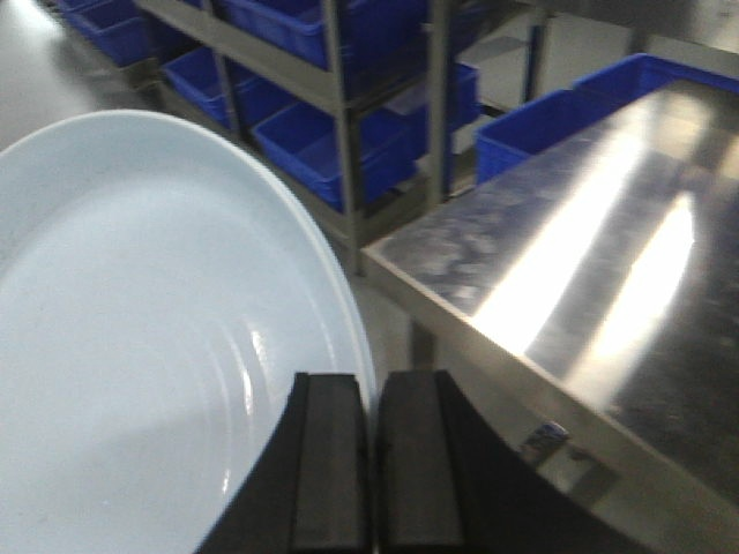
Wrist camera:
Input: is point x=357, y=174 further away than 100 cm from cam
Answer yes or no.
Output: Yes.
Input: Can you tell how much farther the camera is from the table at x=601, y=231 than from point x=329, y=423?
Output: 41.5 cm.
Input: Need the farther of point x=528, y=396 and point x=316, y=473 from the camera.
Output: Point x=528, y=396.
